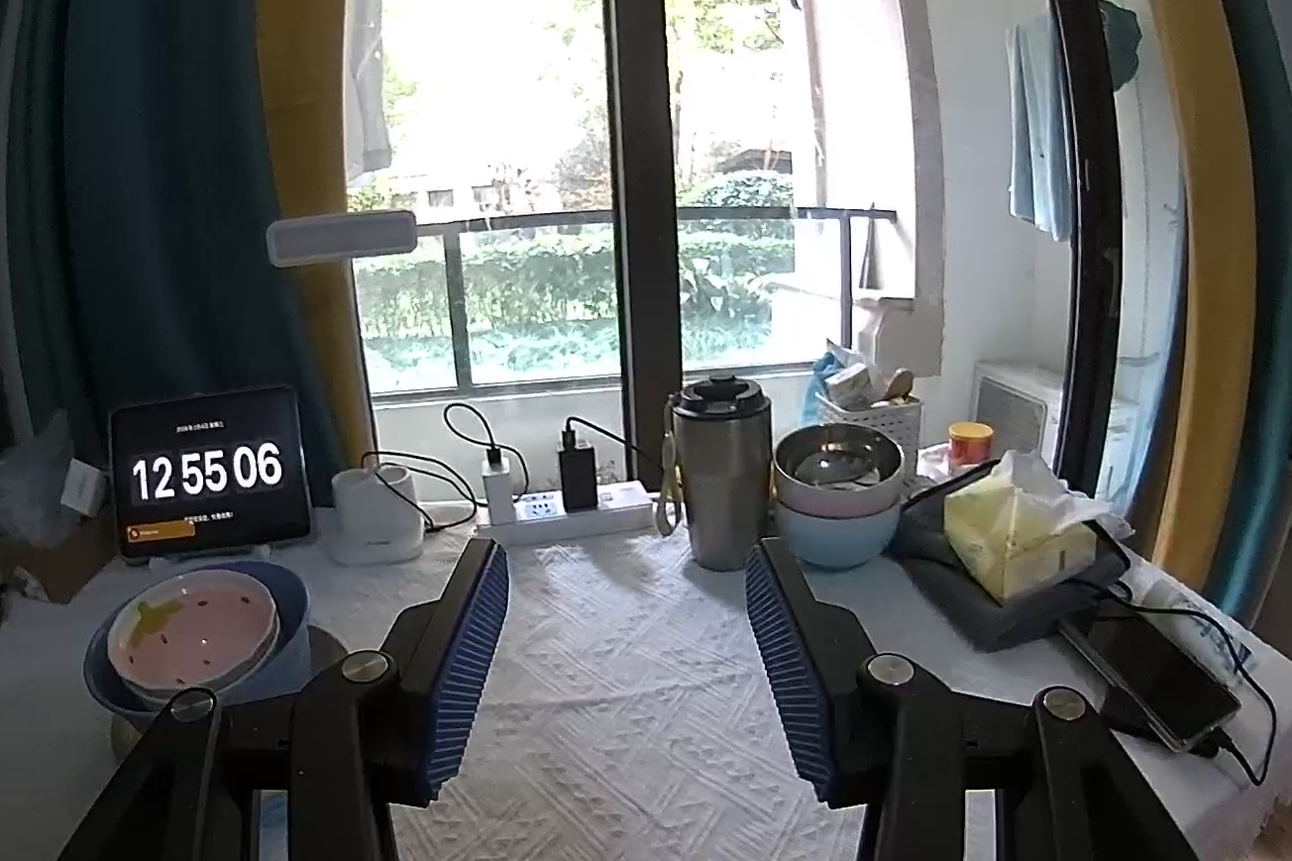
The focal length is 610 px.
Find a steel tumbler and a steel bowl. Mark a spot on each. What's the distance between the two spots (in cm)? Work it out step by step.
Steel tumbler: pixel (722, 477), depth ≈ 51.3 cm
Steel bowl: pixel (834, 458), depth ≈ 53.9 cm
Offset in the image plane ≈ 11.1 cm
Depth offset = 53.9 − 51.3 = 2.6 cm
Total distance = √(offset in the image plane² + depth offset²) = √(11.1² + 2.6²) = 11.4 cm
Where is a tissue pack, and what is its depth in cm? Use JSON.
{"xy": [1015, 534], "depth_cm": 38.9}
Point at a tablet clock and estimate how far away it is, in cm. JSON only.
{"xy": [211, 471], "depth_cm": 55.6}
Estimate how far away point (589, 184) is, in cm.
207.2
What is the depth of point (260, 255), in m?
0.547
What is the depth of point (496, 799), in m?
0.290
